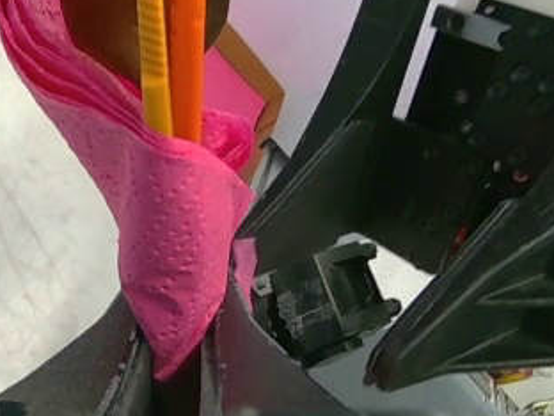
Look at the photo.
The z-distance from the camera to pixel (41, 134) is 55.0 centimeters.
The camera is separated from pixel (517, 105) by 23.8 centimeters.
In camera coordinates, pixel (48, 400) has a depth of 7.4 centimeters.
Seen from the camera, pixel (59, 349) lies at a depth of 46.7 centimeters.
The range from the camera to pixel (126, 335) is 10.0 centimeters.
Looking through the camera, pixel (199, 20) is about 10.0 centimeters away.
